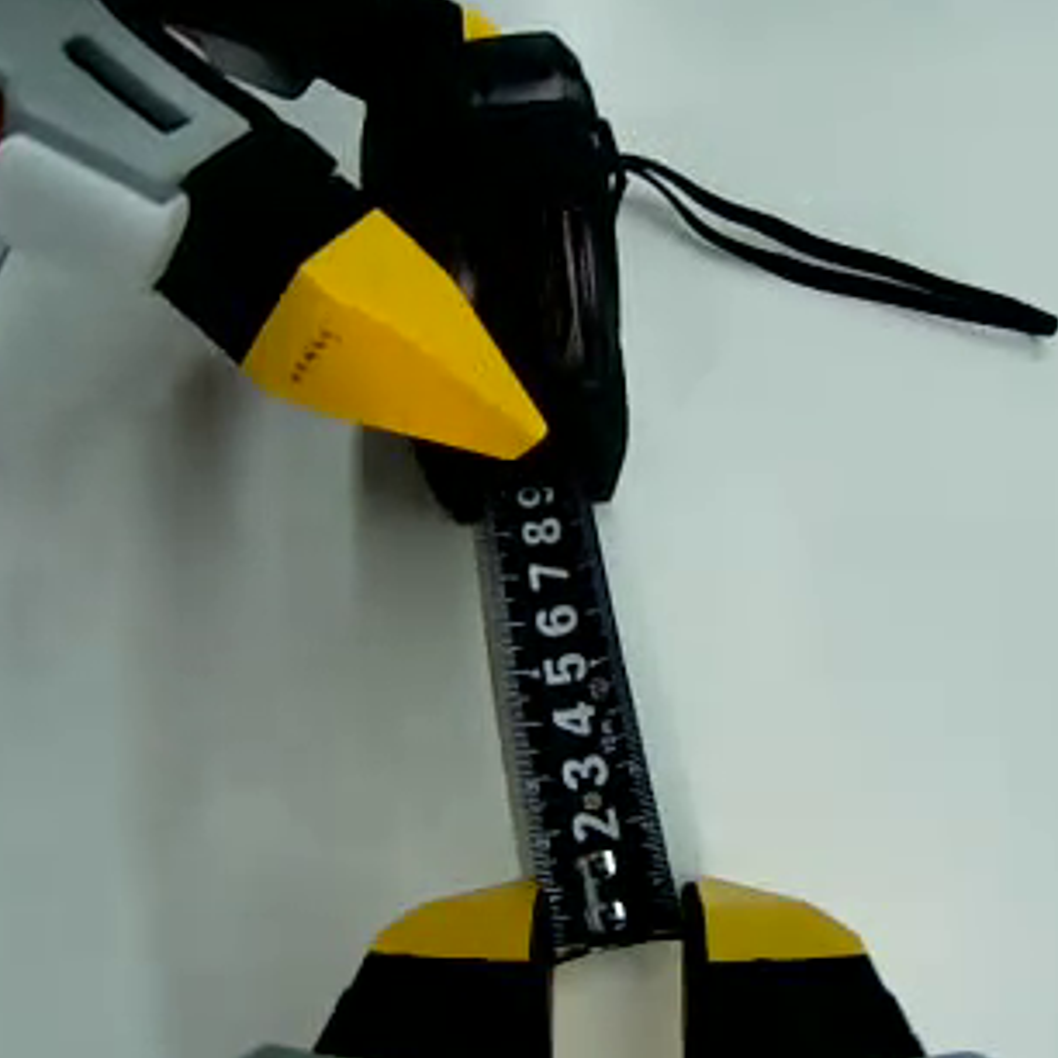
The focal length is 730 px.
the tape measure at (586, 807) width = 2.2 cm
